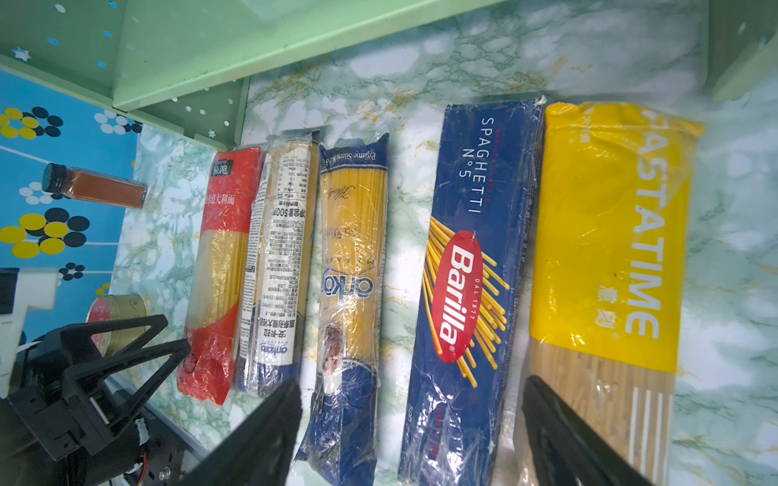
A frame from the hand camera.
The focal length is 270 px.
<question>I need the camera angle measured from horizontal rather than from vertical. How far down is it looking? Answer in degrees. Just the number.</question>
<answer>60</answer>
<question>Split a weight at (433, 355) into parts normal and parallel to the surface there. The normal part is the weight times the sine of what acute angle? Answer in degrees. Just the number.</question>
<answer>85</answer>
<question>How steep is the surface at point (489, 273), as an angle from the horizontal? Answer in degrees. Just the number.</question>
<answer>27</answer>
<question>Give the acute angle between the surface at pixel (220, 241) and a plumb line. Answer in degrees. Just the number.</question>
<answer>75</answer>
